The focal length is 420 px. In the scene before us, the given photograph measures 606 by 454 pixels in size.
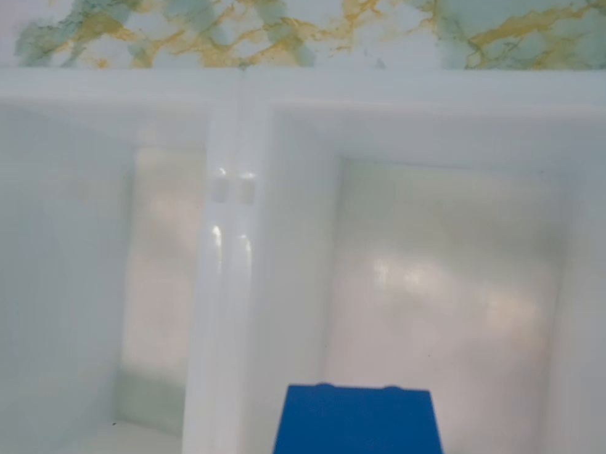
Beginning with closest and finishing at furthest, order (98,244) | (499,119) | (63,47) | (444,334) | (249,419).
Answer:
(499,119) → (249,419) → (444,334) → (98,244) → (63,47)

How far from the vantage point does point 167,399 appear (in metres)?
0.230

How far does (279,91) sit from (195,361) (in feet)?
0.272

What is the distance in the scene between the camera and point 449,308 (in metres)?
0.176

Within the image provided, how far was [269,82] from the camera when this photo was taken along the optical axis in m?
0.129

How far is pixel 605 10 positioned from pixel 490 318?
0.415 feet

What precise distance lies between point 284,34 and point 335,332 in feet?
0.461

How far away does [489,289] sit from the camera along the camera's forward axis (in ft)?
0.559

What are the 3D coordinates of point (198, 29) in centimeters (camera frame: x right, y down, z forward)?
(-5.3, -9.7, 23.5)

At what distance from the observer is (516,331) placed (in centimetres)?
16.5

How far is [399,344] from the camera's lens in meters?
0.183

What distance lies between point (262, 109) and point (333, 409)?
0.084m

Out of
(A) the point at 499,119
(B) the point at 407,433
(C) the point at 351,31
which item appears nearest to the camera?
(B) the point at 407,433

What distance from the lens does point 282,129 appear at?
0.435 feet

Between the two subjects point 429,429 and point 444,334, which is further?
point 444,334

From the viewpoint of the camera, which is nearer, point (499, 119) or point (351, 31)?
point (499, 119)

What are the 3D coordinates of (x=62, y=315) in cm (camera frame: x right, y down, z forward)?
(-11.5, 4.1, 21.0)

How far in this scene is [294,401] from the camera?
8.4cm

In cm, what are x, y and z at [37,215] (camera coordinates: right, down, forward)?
(-11.6, -0.3, 19.7)

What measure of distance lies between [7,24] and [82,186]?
0.141 meters

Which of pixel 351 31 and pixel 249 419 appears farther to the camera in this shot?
pixel 351 31

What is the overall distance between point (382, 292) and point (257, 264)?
0.079 meters

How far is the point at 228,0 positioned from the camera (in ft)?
0.751
